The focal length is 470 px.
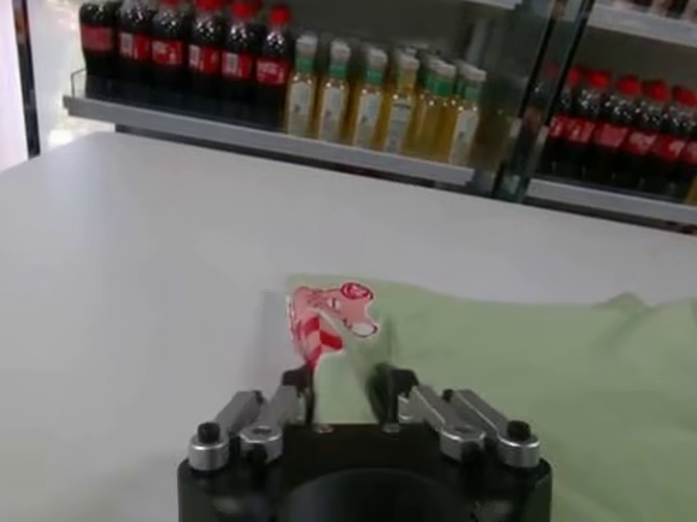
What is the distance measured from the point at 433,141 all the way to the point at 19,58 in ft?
2.731

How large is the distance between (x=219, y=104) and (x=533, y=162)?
25.85 inches

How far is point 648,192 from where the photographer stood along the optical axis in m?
1.129

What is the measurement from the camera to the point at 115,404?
0.644ft

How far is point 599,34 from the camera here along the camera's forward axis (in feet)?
4.159

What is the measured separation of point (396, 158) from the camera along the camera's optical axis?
3.378 ft

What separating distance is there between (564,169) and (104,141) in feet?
3.176

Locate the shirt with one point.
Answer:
(547,383)

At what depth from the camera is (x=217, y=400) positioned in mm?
212

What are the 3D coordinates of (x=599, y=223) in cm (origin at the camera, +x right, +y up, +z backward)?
(31.1, 4.7, -60.0)

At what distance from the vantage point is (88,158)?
1.458 ft

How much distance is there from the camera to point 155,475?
172mm

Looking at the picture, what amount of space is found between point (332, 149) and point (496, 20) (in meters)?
0.571

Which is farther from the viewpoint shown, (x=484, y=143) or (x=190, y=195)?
(x=484, y=143)

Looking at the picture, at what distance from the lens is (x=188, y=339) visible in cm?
24.4

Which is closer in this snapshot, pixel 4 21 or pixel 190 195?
pixel 190 195

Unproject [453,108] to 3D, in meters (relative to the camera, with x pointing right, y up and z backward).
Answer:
(0.223, 0.327, -1.024)
